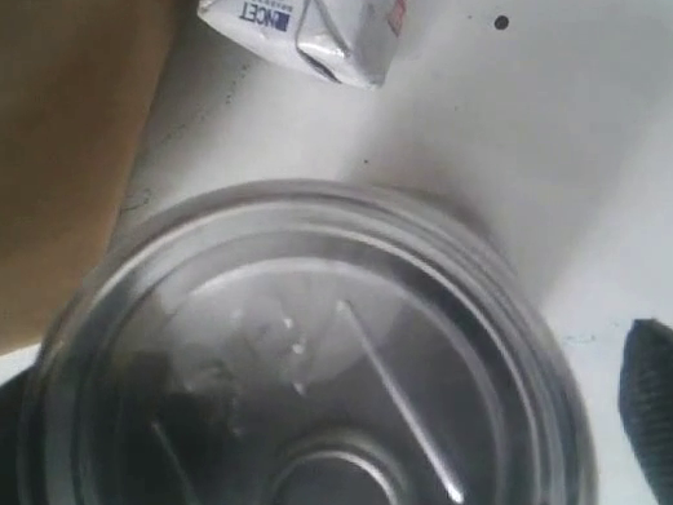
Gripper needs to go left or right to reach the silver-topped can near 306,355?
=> Relative to the end effector, the silver-topped can near 306,355 falls on the left.
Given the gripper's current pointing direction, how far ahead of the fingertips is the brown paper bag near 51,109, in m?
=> Depth-wise, along the approach, the brown paper bag near 51,109 lies in front of the fingers by 0.038 m.
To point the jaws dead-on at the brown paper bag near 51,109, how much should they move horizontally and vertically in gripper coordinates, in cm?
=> The alignment correction needed for the brown paper bag near 51,109 in the gripper's own frame is 7.2 cm to the left and 4.0 cm up.
